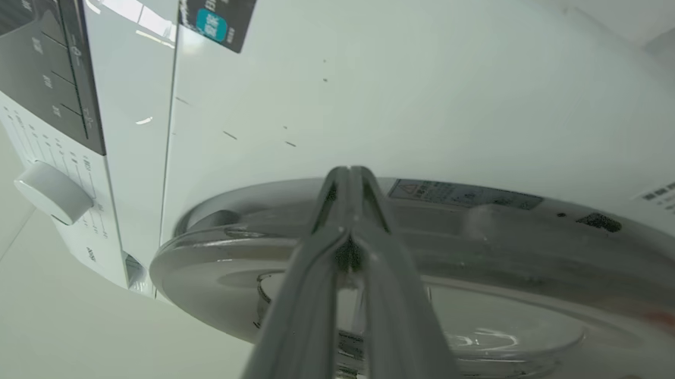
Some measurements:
Query: How far back from the lens is the door near column 544, row 281? Tell me briefly.
Result: Depth: 169 mm.
Query: Which is closer to where the photo was taken from, the control panel near column 29, row 23 or the spot at column 158, row 164? Tell me briefly.
Result: The control panel near column 29, row 23, I think.
Query: What's the range from the camera to the spot at column 307, row 181? Answer in a sentence.
Result: I'd say 207 mm.
Query: Give the 3D distance separating the spot at column 307, row 181 and the control panel near column 29, row 23. Tell me briefly.
Result: Estimated: 158 mm.
Query: What is the distance between the spot at column 436, row 76 and the door near column 544, row 281, measured point to point? Tell me briefly.
Result: About 106 mm apart.
Query: What is the distance between the camera and the spot at column 436, row 76? Tell me briefly.
Result: Maybe 135 mm.
Query: Does the spot at column 29, row 217 appear closer to the camera than the spot at column 672, row 328 in this picture?
Result: No.
